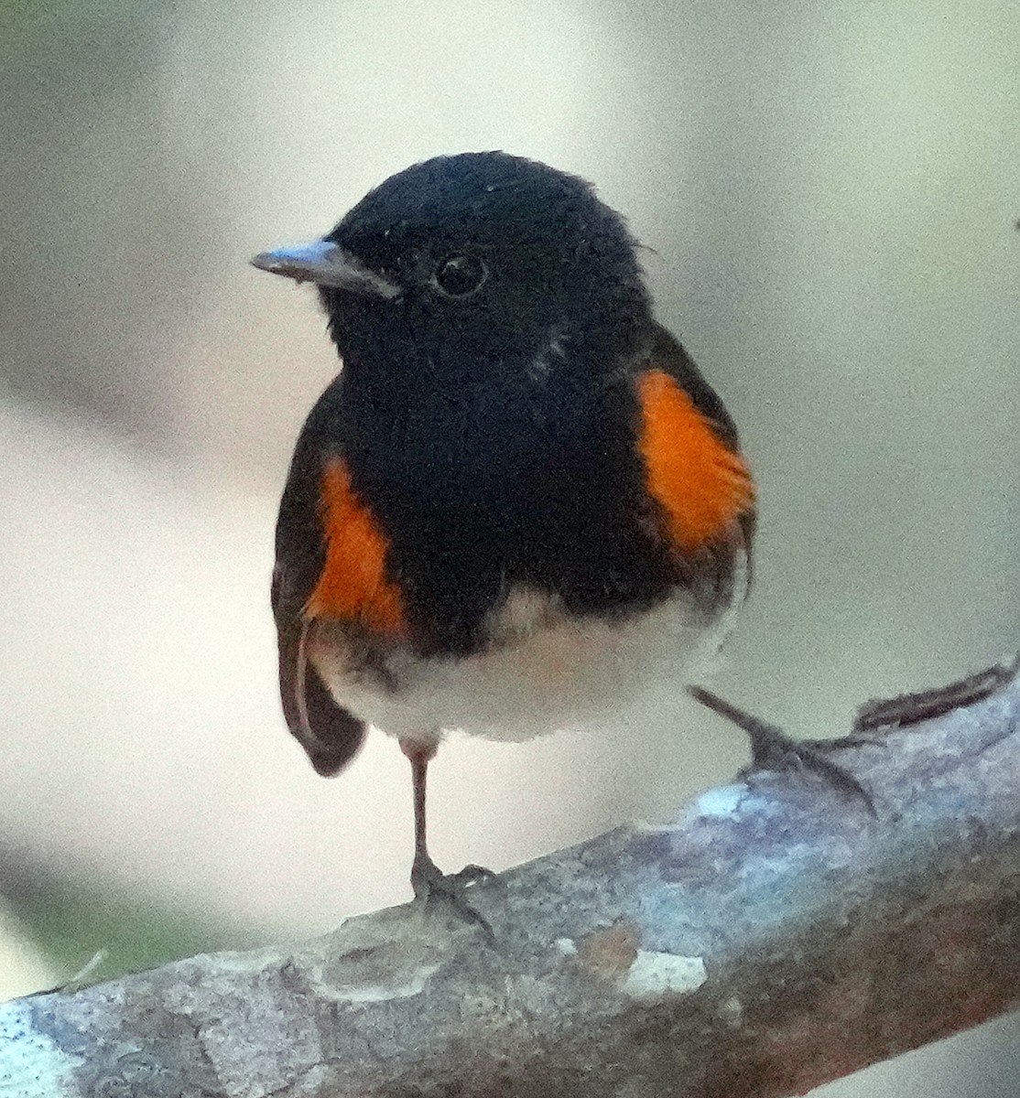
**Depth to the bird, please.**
approx. 22.8cm

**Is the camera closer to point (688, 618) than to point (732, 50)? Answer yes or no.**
yes

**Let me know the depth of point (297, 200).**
approx. 33.9cm

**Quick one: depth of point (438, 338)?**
approx. 22.6cm

